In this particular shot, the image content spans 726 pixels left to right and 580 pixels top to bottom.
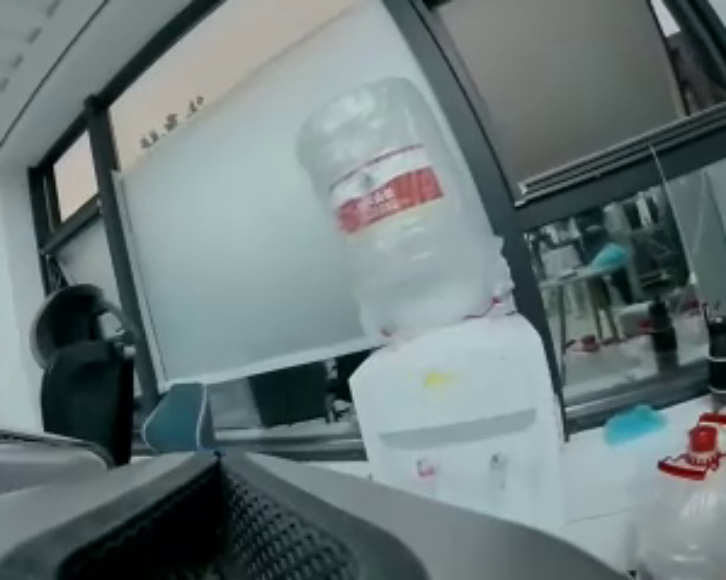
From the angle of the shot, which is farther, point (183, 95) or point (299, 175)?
point (183, 95)

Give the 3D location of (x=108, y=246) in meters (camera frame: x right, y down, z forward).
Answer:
(-1.543, -0.277, 1.875)

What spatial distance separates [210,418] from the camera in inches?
44.76

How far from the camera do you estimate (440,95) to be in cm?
116.5

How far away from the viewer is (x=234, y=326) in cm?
158.2

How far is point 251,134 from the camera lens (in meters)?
1.48

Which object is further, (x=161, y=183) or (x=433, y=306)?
(x=161, y=183)

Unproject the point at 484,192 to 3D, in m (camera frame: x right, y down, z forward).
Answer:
(0.379, -0.290, 1.157)

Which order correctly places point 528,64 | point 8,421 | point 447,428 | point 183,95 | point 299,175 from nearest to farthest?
1. point 447,428
2. point 528,64
3. point 299,175
4. point 183,95
5. point 8,421

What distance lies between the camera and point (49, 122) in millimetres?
1751

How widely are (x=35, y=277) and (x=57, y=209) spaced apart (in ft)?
1.93

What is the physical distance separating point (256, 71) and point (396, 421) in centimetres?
153.4

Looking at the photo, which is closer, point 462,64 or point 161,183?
point 462,64

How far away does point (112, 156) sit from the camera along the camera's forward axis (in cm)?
176.6

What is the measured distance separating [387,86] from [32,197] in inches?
115.08

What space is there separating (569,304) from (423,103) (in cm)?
94.2

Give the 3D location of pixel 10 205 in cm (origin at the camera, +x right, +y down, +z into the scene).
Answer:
(-254.1, -66.1, 184.0)

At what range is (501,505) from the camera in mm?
589

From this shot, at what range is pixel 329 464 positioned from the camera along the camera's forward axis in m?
1.33

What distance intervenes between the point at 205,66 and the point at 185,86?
0.15 m

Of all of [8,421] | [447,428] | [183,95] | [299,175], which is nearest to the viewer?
[447,428]

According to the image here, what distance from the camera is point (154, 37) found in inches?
62.01

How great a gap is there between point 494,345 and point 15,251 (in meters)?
2.93
